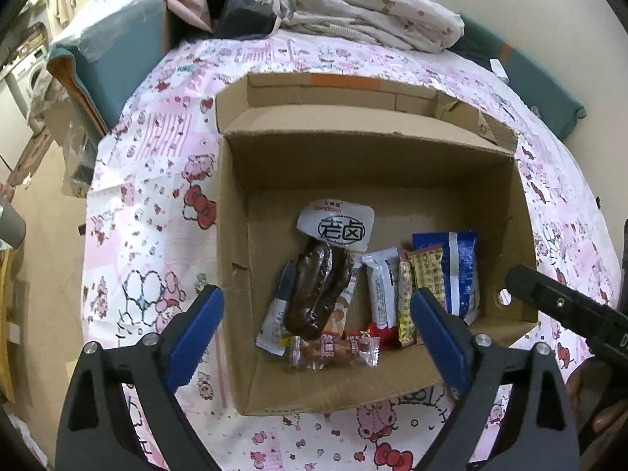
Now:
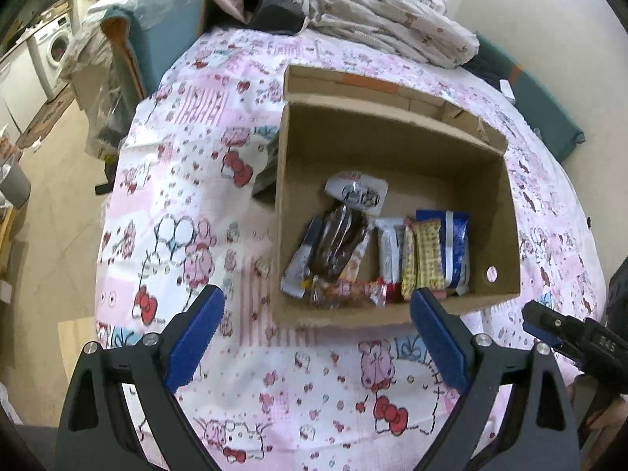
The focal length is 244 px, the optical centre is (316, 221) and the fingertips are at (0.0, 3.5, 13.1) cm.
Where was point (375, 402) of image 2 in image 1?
[375, 450]
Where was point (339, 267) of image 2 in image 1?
[321, 321]
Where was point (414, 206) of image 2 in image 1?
[410, 230]
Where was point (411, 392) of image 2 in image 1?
[415, 435]
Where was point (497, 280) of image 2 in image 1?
[511, 304]
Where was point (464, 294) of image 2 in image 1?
[474, 322]
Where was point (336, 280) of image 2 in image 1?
[319, 336]
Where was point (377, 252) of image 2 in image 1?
[367, 295]
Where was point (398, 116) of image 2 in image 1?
[377, 125]
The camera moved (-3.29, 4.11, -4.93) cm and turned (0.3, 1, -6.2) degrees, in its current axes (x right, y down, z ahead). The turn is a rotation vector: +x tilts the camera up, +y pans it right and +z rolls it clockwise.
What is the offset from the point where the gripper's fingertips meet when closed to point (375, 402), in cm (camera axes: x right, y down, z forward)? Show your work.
Match in image 1: (375, 450)
Lens distortion: too large to triangulate
Depth: about 20.8 cm
Right of the camera: about 6.5 cm
Down from the camera: about 20.0 cm
From the fingertips = (right, down, depth) - fingertips = (6.5, 20.0, 20.8) - (0.0, 3.5, 13.1) = (6.5, 16.5, 7.7) cm
Between the fingers? no
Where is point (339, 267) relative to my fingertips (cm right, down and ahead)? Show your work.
Match in image 1: (321, 321)
Lens distortion: too large to triangulate
Depth: about 25.0 cm
Right of the camera = (x - centre x) * depth / focal length = (339 - 316) * 25.0 / 244 = 2.4 cm
Down from the camera = (y - centre y) * depth / focal length = (267 - 221) * 25.0 / 244 = 4.7 cm
From the fingertips = (right, down, depth) - fingertips = (2.4, 4.7, 25.0) - (0.0, 3.5, 13.1) = (2.4, 1.2, 11.9) cm
Between the fingers? no
